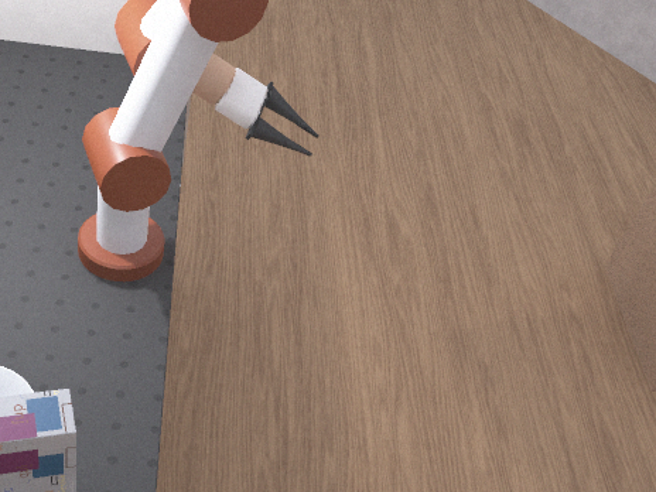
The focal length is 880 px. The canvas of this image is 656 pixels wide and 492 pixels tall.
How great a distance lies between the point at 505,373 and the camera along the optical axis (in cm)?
225.0

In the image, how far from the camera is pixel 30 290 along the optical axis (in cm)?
127.6

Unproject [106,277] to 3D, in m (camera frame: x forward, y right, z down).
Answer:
(1.315, -0.336, 0.048)

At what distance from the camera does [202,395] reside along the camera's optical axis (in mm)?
2003

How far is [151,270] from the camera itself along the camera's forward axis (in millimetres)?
1343

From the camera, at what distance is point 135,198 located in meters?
1.227

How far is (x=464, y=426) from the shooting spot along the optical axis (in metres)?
2.105

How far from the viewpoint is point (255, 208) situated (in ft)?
8.190

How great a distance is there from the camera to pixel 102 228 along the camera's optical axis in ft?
4.245

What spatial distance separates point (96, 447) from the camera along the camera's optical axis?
1.114 meters
